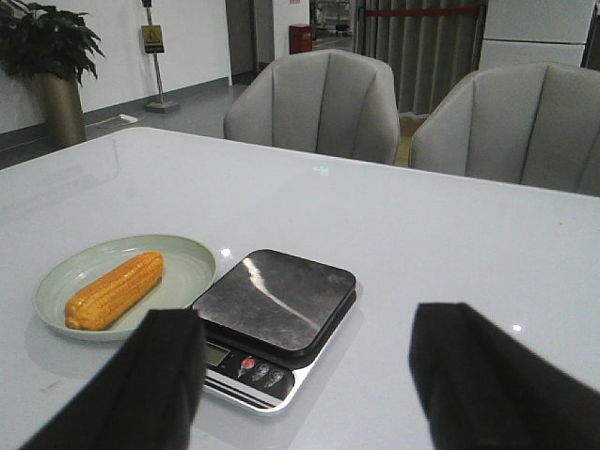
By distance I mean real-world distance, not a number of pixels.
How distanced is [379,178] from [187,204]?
1.179 feet

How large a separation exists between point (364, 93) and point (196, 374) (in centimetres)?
116.0

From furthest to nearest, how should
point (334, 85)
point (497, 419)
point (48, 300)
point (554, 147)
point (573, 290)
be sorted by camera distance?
point (334, 85)
point (554, 147)
point (573, 290)
point (48, 300)
point (497, 419)

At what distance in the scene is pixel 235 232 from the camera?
0.688m

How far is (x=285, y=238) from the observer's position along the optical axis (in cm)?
67.3

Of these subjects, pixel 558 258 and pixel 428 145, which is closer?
pixel 558 258

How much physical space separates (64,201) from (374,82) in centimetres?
77.3

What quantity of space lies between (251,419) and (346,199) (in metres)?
0.466

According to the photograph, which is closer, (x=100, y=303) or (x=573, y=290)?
(x=100, y=303)

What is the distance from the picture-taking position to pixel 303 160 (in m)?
0.967

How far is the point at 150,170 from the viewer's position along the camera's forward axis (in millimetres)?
922

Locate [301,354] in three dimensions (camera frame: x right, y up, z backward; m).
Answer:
(0.001, -0.115, -0.413)

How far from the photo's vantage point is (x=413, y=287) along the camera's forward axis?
1.843 feet

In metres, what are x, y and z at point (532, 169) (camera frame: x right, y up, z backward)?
(0.537, 0.128, -1.077)

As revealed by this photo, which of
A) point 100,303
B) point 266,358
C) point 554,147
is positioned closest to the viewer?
point 266,358

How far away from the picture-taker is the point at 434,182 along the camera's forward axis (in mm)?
854

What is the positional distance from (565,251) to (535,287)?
0.116 metres

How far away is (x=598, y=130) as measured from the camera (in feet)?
3.180

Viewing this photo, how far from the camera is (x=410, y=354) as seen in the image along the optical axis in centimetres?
12.0

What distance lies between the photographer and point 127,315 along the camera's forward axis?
0.505 metres

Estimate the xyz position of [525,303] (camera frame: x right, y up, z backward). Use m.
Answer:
(0.256, -0.089, -0.534)

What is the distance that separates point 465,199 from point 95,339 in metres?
0.604
